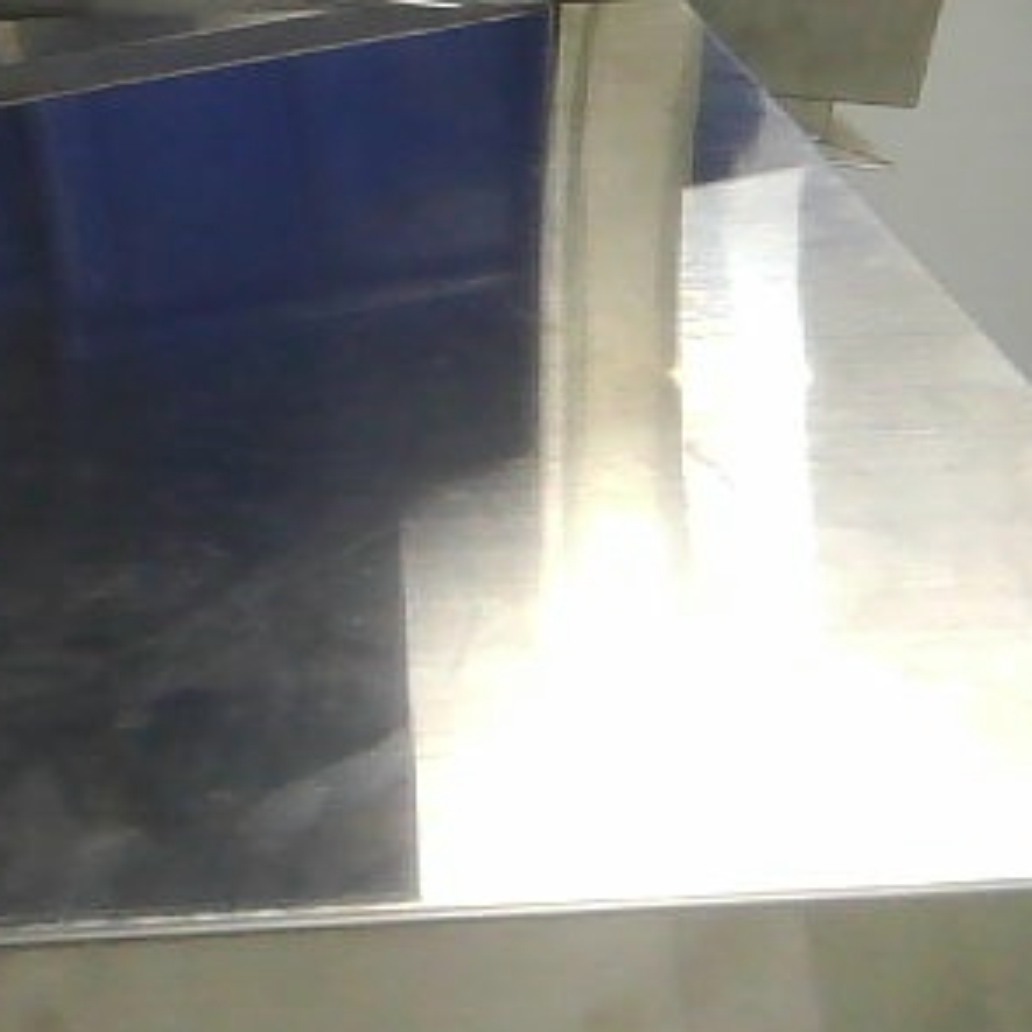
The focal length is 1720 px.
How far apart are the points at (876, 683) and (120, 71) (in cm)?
58.3
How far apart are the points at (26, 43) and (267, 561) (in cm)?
47.4
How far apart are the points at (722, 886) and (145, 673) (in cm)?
11.1
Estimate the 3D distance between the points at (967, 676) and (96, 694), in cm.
15.9
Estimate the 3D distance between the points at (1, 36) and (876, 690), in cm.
56.3
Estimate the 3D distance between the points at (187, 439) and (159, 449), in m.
0.007
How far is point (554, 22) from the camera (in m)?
0.797
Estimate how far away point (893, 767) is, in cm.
28.9
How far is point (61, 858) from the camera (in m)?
0.272
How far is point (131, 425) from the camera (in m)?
0.407
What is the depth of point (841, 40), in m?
0.839
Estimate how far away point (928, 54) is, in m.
0.843
